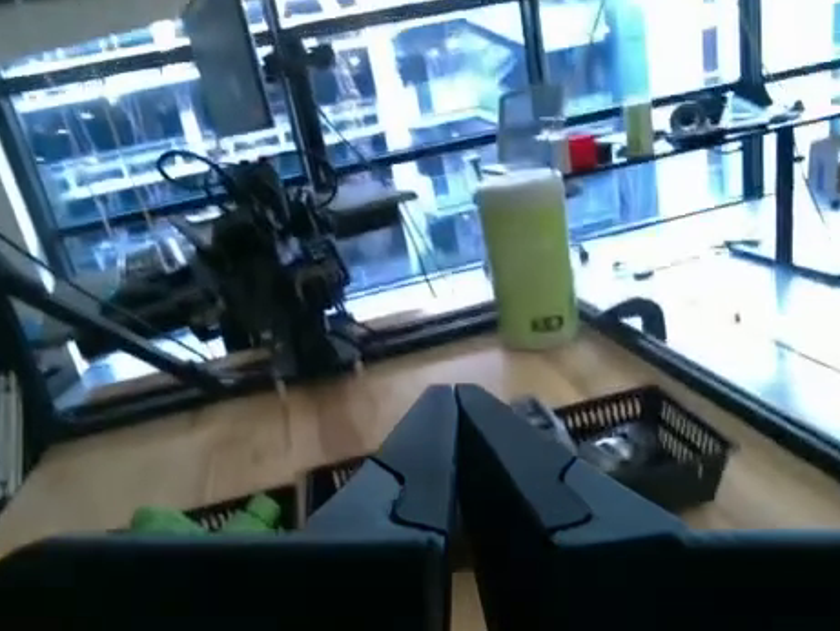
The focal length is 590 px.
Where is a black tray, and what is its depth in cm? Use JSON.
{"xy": [675, 482], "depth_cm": 41.1}
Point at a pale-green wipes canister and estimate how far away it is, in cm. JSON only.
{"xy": [522, 203], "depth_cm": 68.0}
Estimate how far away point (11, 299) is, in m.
0.697
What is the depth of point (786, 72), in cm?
400.8
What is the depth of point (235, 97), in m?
1.332
